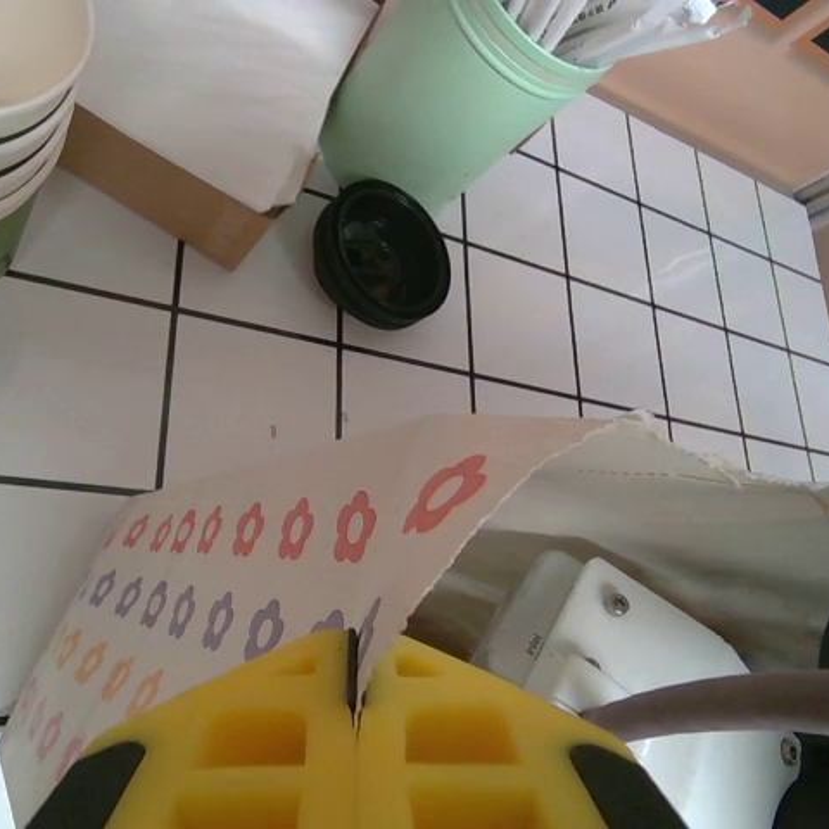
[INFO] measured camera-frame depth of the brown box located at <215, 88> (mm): 360
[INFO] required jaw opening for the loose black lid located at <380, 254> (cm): 9
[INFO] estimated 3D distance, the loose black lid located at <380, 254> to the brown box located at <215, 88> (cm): 13
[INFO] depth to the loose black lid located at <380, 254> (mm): 423
